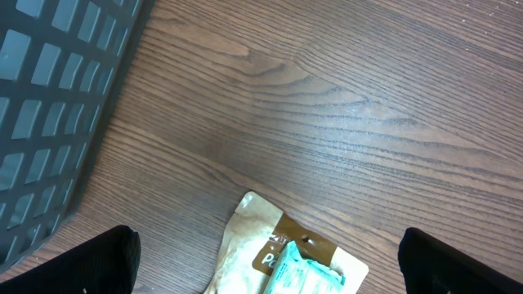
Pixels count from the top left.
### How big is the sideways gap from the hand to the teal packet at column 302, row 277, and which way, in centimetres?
4 centimetres right, approximately.

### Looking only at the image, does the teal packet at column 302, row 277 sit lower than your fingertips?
Yes.

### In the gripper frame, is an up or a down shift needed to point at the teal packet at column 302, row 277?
The gripper should go down.

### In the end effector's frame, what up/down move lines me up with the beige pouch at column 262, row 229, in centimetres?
Shift 12 centimetres down.

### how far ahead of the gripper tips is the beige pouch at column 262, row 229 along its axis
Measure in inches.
Estimated 5 inches.

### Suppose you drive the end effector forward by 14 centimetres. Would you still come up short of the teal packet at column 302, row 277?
No

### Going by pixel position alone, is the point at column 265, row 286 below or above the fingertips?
In the photo, the point at column 265, row 286 is below the fingertips.

